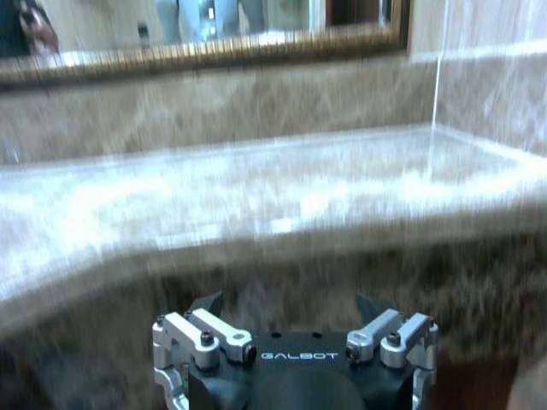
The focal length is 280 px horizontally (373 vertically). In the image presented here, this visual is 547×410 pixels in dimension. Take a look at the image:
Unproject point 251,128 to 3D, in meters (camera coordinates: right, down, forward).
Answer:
(-0.056, -0.140, 0.637)

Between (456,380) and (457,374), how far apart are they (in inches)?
0.49

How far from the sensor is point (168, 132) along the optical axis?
2.096ft

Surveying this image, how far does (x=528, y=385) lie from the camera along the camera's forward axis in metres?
0.43

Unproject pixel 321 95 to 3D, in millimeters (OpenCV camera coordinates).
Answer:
(102, -193, 622)

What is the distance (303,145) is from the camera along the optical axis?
2.059ft

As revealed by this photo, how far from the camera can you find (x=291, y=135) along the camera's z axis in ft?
2.10

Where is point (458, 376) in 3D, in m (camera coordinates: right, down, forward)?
(0.276, 0.189, 0.418)

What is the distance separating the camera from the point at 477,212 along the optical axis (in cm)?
31.2

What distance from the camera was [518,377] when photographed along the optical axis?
1.398ft

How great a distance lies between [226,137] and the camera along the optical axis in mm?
643

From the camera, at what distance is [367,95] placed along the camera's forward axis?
623 mm

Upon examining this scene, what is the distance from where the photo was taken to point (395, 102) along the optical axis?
0.63 meters
